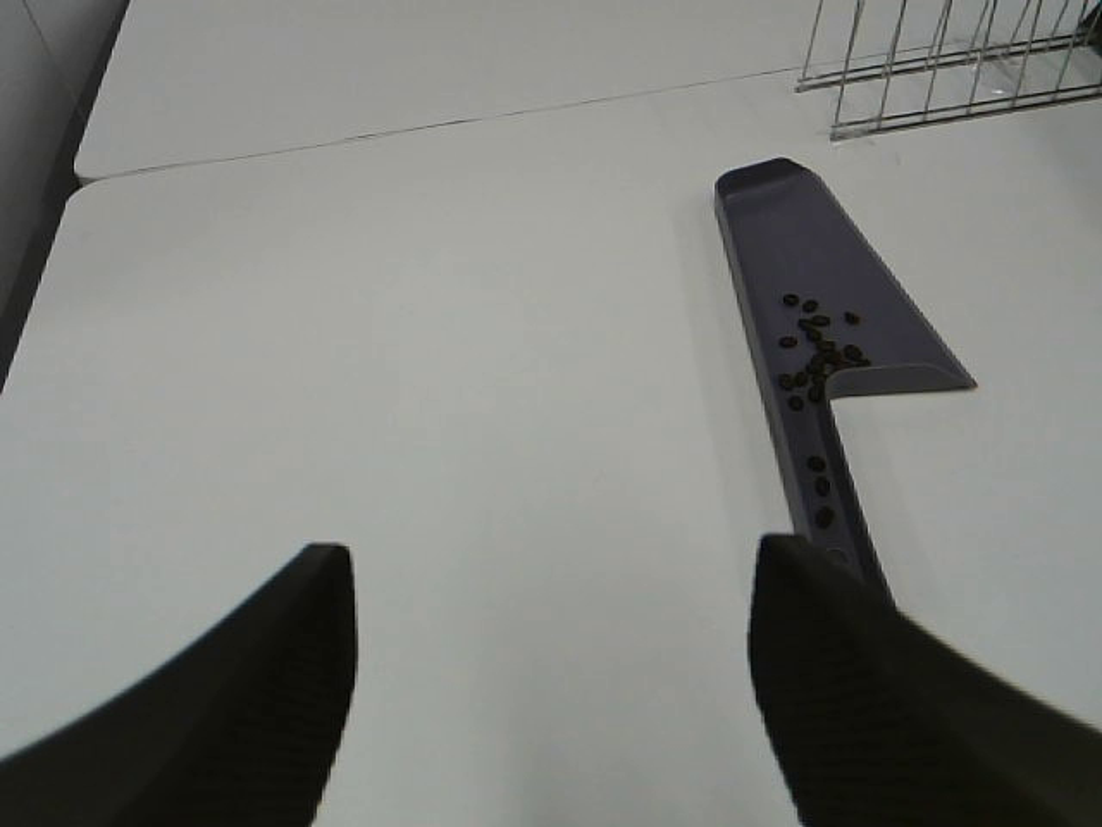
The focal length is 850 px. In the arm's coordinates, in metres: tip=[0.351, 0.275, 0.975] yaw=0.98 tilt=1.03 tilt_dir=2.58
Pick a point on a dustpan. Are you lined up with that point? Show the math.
Dustpan: at (827, 285)
Spot straight below the gripper: below the picture
Error right in the picture ≈ 0.165 m
Error up in the picture ≈ 0.318 m
Picture right, in the arm's axes = (cos(yaw), sin(yaw)) = (cos(0.98), sin(0.98)) = (0.557, 0.830)
Picture up, in the arm's axes = (-sin(yaw), cos(yaw)) = (-0.830, 0.557)
Move = error right × picture right + error up × picture up = 0.165 × (0.557, 0.830) + 0.318 × (-0.830, 0.557) = (-0.172, 0.314) m
Goal = tip + move = (0.351, 0.275) + (-0.172, 0.314) = (0.179, 0.589) m
Distance to move = √((-0.172)² + 0.314²) = 0.358 m
Lined up (within 0.02 m)? 0.358 ≥ 0.02, so no
